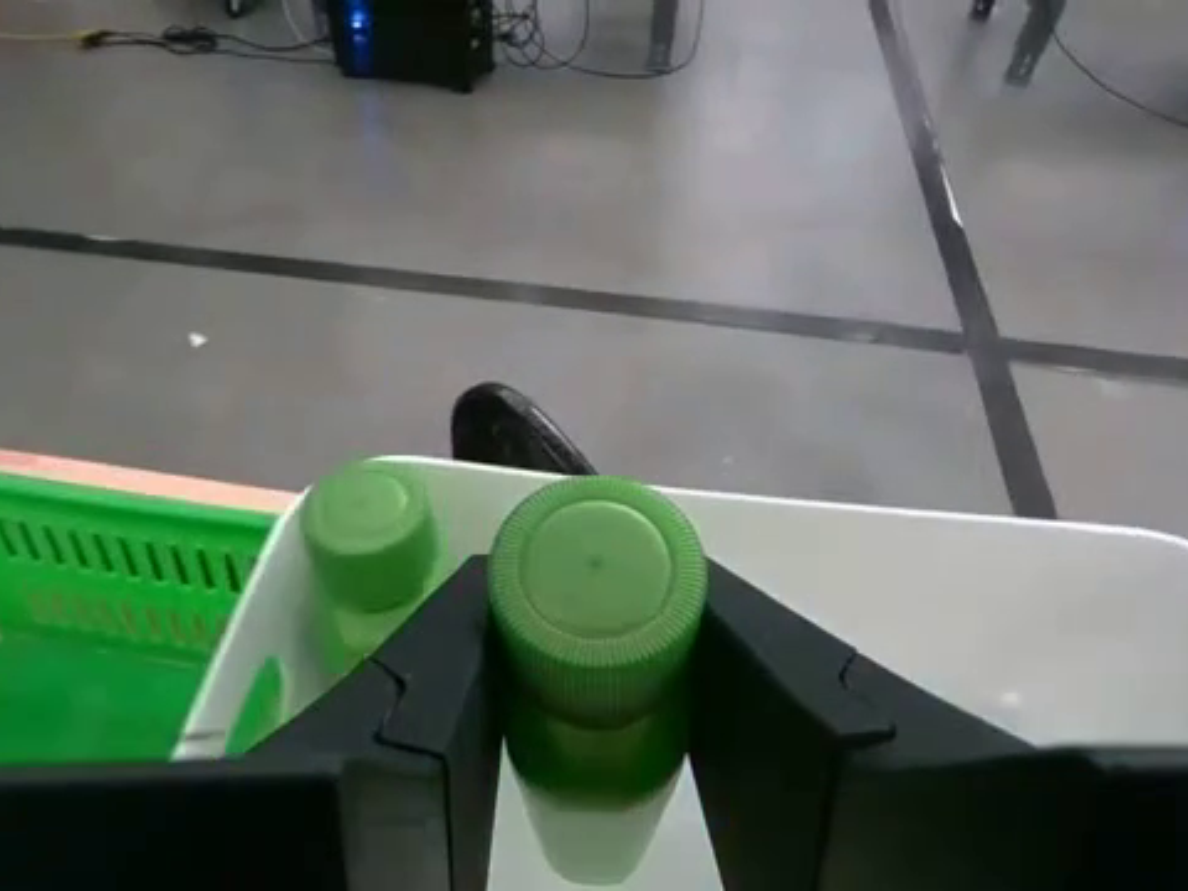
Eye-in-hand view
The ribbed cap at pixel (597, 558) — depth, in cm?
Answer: 8.1 cm
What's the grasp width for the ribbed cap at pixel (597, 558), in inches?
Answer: 0.8 in
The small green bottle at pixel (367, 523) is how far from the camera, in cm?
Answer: 13.6 cm
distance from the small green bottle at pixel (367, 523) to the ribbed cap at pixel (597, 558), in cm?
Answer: 6.5 cm
